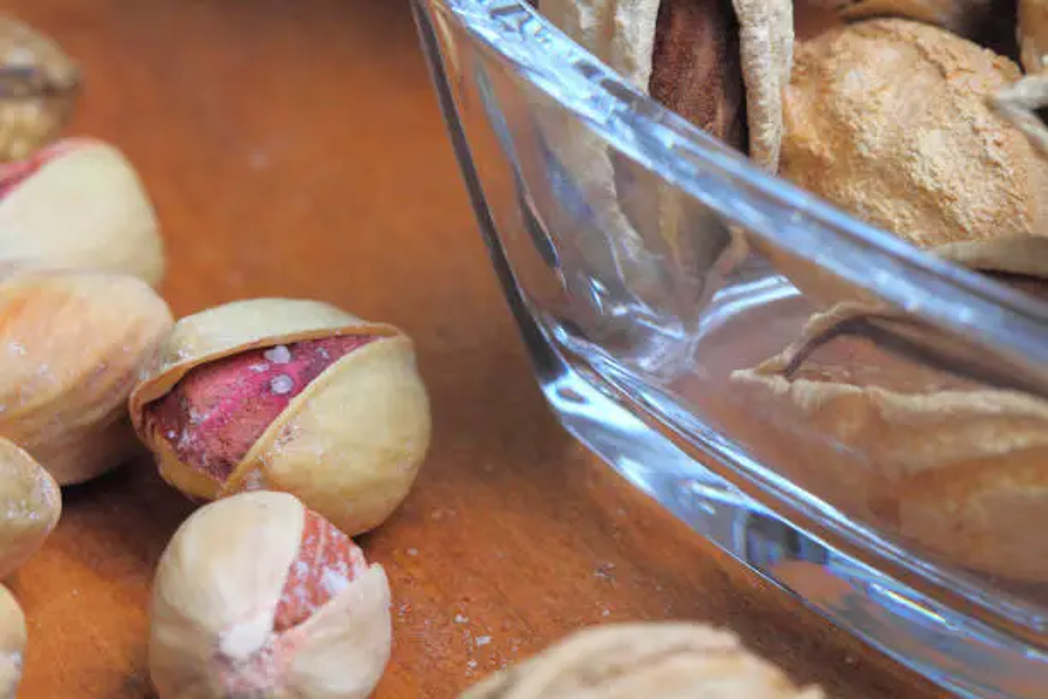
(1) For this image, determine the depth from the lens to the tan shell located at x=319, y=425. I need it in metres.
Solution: Roughly 0.128 m.
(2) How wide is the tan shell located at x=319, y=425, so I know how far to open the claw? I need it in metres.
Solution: Roughly 0.011 m.
